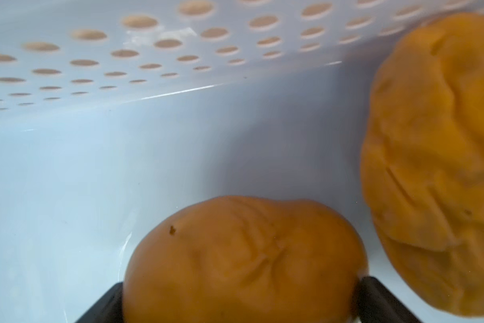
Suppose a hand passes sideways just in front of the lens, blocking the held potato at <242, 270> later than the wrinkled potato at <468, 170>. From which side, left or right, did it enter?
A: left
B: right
B
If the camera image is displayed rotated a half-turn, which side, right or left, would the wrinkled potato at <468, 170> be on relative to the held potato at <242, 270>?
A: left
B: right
A
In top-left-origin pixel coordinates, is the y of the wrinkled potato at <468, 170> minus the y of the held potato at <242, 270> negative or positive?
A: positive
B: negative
B
